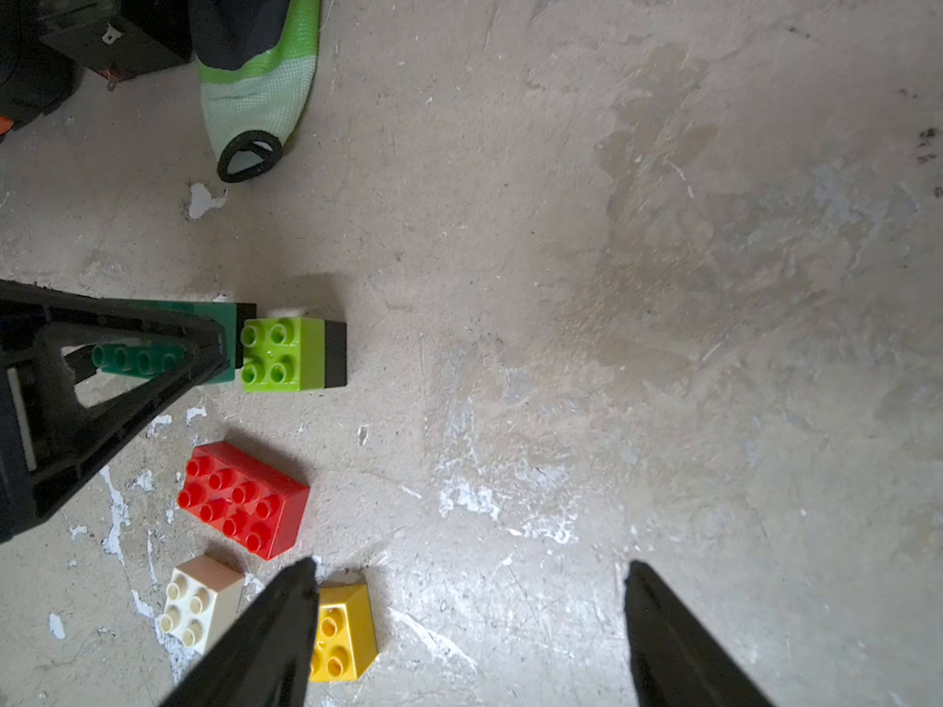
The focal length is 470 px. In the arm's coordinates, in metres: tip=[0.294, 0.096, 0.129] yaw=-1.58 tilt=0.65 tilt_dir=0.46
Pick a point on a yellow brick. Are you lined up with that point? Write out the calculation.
Yellow brick: pixel (347, 642)
Where the gripper would land if lowered vertically: (551, 476)
Error right in the picture ≈ -0.090 m
Error up in the picture ≈ -0.072 m
Picture right, in the arm's axes = (cos(yaw), sin(yaw)) = (cos(-1.58), sin(-1.58)) = (-0.009, -1.000)
Picture up, in the arm's axes = (-sin(yaw), cos(yaw)) = (1.000, -0.009)
Move = error right × picture right + error up × picture up = -0.090 × (-0.009, -1.000) + (-0.072) × (1.000, -0.009) = (-0.071, 0.091) m
Target = tip + move = (0.294, 0.096) + (-0.071, 0.091) = (0.223, 0.187) m
Length of the move = √((-0.071)² + 0.091²) = 0.115 m
Lined up (within 0.02 m)? 0.115 ≥ 0.02, so no
